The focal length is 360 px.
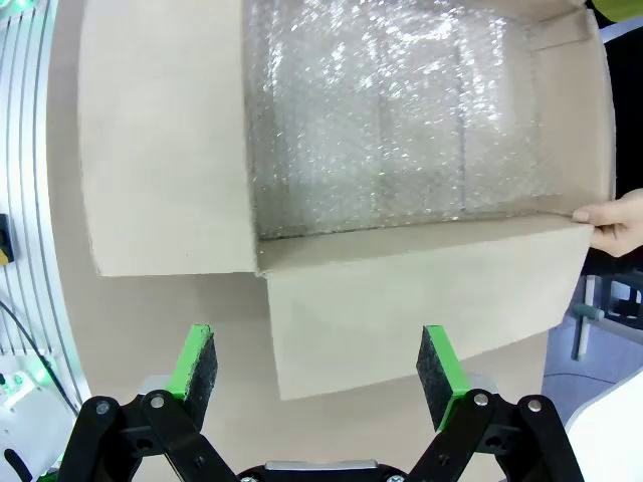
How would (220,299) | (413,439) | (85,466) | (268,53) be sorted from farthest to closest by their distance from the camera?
(413,439)
(220,299)
(268,53)
(85,466)

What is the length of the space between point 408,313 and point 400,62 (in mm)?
241

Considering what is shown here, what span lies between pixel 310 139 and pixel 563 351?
6.132ft

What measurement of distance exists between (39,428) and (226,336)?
1.278 feet

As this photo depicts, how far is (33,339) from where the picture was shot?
451 mm

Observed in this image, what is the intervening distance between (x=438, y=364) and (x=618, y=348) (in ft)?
7.860

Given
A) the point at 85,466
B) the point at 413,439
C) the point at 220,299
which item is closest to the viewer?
the point at 85,466

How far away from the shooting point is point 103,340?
33.5cm

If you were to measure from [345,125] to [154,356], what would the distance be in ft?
1.003

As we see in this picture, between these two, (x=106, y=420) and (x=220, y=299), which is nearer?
(x=106, y=420)

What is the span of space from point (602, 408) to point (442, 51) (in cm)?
70.1

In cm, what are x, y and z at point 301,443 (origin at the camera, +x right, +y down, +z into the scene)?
(-2.4, 23.1, 38.9)

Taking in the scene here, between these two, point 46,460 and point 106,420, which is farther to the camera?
point 46,460

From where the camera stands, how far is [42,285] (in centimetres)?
44.6

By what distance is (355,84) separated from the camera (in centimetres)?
31.9

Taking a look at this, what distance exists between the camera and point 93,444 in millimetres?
71

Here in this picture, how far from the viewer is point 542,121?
0.362m

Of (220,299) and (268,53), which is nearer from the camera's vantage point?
(268,53)

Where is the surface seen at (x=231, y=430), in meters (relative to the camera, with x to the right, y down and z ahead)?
(-0.104, 0.207, 0.372)

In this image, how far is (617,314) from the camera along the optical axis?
1.434 metres

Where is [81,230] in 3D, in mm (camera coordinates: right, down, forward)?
(-248, -19, 318)

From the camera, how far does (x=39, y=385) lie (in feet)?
1.461

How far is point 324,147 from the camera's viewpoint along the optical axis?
32.4 cm
